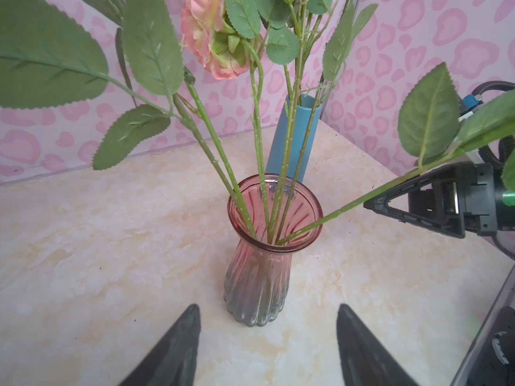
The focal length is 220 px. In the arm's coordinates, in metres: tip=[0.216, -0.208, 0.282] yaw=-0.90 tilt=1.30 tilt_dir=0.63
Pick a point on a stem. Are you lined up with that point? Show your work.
Stem: at (241, 205)
Where the gripper would land if it went straight down: below the picture
Gap right in the picture ≈ -0.015 m
Gap up in the picture ≈ 0.116 m
Picture right, in the arm's axes = (cos(yaw), sin(yaw)) = (cos(-0.90), sin(-0.90)) = (0.622, -0.783)
Picture up, in the arm's axes = (-sin(yaw), cos(yaw)) = (0.783, 0.622)
Move = gap right × picture right + gap up × picture up = -0.015 × (0.622, -0.783) + 0.116 × (0.783, 0.622) = (0.081, 0.084) m
Goal = tip + move = (0.216, -0.208) + (0.081, 0.084) = (0.297, -0.124) m
Distance to move = √(0.081² + 0.084²) = 0.117 m
Lined up (within 0.02 m)? 0.117 ≥ 0.02, so no
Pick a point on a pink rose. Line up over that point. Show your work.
Pink rose: at (211, 39)
Where the gripper would land if it went straight down: below the picture
Gap right in the picture ≈ -0.053 m
Gap up in the picture ≈ 0.180 m
Picture right, in the arm's axes = (cos(yaw), sin(yaw)) = (cos(-0.90), sin(-0.90)) = (0.622, -0.783)
Picture up, in the arm's axes = (-sin(yaw), cos(yaw)) = (0.783, 0.622)
Move = gap right × picture right + gap up × picture up = -0.053 × (0.622, -0.783) + 0.180 × (0.783, 0.622) = (0.108, 0.153) m
Goal = tip + move = (0.216, -0.208) + (0.108, 0.153) = (0.324, -0.055) m
Distance to move = √(0.108² + 0.153²) = 0.187 m
Lined up before the move (within 0.02 m)? 0.187 ≥ 0.02, so no
